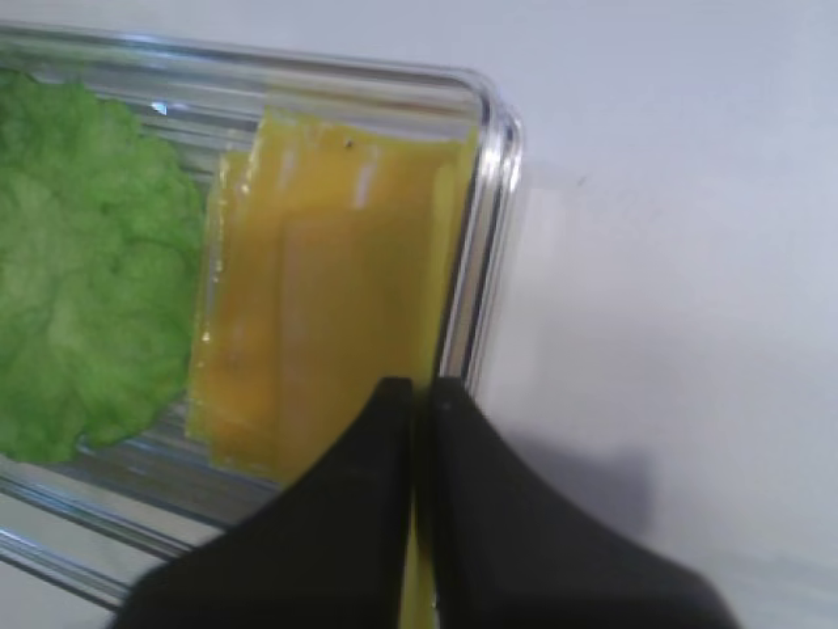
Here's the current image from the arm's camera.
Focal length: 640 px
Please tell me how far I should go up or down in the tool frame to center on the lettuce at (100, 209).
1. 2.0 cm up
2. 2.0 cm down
1.
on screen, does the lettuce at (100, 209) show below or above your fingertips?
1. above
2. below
1.
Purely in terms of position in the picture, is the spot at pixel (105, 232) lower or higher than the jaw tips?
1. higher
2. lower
1.
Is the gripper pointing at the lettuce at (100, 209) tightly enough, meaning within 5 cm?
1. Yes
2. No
2.
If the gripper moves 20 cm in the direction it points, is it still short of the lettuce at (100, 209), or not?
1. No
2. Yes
1.
